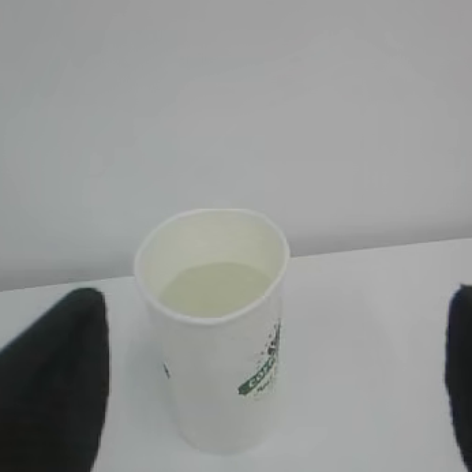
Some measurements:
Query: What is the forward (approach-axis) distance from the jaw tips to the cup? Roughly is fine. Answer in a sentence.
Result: In the gripper's forward direction, the gap from the tips to the cup measures 156mm.
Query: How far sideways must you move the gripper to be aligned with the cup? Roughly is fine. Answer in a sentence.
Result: The horizontal offset in the image from the tool tip to the cup is 27mm to the left.
